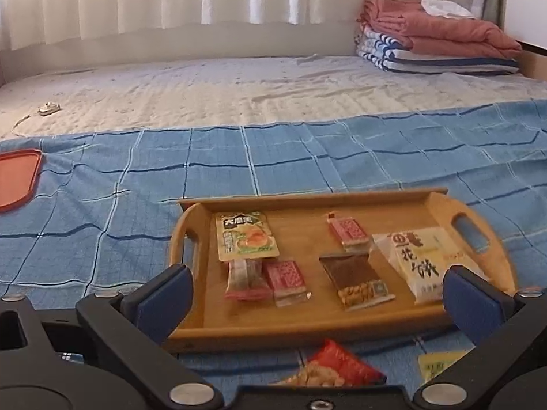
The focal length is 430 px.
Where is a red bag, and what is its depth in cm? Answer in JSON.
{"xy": [338, 367], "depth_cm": 30.3}
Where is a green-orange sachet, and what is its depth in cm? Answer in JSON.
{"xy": [244, 236], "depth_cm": 49.1}
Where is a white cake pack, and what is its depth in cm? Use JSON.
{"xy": [419, 261], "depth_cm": 43.6}
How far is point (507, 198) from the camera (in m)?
0.626
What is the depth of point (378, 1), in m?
1.655
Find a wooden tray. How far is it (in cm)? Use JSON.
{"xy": [488, 258], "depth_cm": 45.9}
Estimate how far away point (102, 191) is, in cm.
59.5
